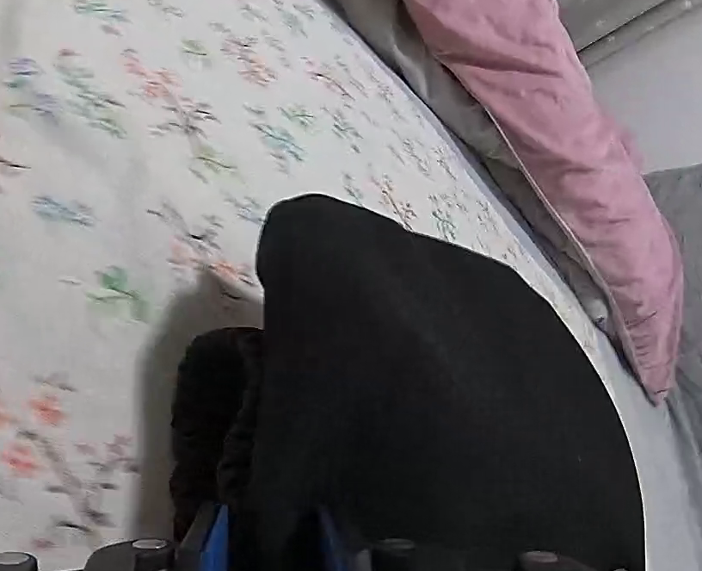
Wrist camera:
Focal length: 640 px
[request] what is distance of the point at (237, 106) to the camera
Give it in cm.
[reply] 34.3
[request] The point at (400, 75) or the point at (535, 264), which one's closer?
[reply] point at (400, 75)
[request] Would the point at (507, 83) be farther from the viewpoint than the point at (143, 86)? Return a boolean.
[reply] True
